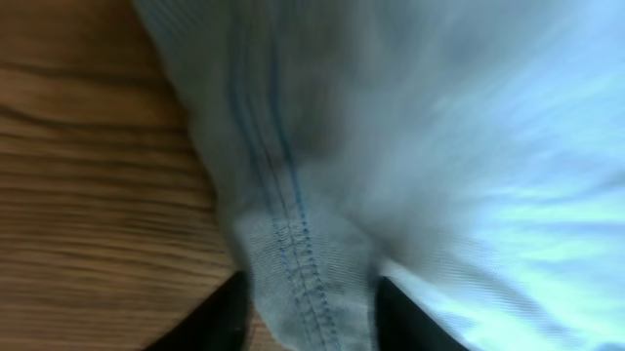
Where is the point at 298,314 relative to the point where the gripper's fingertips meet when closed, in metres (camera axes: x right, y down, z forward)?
(-0.004, 0.014, 0.013)

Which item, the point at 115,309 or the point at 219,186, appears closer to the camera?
the point at 219,186

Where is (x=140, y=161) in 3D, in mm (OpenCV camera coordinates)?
(-46, -4, 85)

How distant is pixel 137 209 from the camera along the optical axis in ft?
0.300

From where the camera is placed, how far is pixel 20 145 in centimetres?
8.2

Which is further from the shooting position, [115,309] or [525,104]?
[115,309]

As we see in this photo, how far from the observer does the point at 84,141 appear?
0.082 meters

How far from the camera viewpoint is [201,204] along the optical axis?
9.1cm

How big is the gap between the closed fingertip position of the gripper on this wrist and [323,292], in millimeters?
11

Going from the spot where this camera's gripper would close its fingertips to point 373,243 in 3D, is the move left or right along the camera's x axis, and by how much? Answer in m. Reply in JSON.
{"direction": "right", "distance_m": 0.019}

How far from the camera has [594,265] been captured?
9.9cm

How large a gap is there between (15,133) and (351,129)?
3.40 inches

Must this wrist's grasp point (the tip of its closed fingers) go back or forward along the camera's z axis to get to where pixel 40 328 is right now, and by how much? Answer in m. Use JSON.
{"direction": "forward", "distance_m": 0.018}

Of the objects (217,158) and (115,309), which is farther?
(115,309)

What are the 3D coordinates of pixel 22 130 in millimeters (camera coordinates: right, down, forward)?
(-75, -12, 81)

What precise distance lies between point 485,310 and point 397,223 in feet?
0.163

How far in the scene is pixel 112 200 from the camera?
90mm

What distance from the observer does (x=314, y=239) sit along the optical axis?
9.5cm

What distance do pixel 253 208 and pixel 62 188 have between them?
54 mm

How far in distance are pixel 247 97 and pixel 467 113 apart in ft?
0.177

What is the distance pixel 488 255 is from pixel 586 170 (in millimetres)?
35

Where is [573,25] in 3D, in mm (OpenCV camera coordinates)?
(57, -33, 69)

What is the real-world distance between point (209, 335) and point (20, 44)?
7.7 centimetres

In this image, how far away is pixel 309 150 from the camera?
0.082 m

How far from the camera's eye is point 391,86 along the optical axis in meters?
0.075
